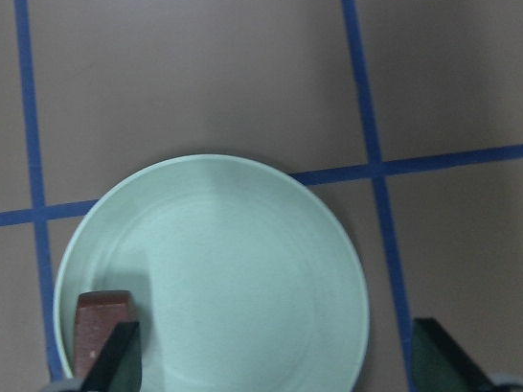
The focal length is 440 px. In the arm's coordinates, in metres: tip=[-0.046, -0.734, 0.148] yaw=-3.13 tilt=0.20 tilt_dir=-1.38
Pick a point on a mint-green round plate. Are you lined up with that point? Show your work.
Mint-green round plate: pixel (238, 267)
Going straight down, the gripper lands at: (264, 274)
Gap right in the picture: about -0.018 m
Gap up in the picture: about 0.005 m
Picture right, in the arm's axes = (cos(yaw), sin(yaw)) = (cos(-3.13), sin(-3.13)) = (-1.000, -0.012)
Picture up, in the arm's axes = (-sin(yaw), cos(yaw)) = (0.012, -1.000)
Move = gap right * picture right + gap up * picture up = -0.018 * (-1.000, -0.012) + 0.005 * (0.012, -1.000) = (0.018, -0.005) m
Target = tip + move = (-0.046, -0.734) + (0.018, -0.005) = (-0.028, -0.739) m
Length of the move = sqrt(0.018^2 + (-0.005)^2) = 0.019 m
Lined up (within 0.02 m)? 0.019 < 0.02, so yes
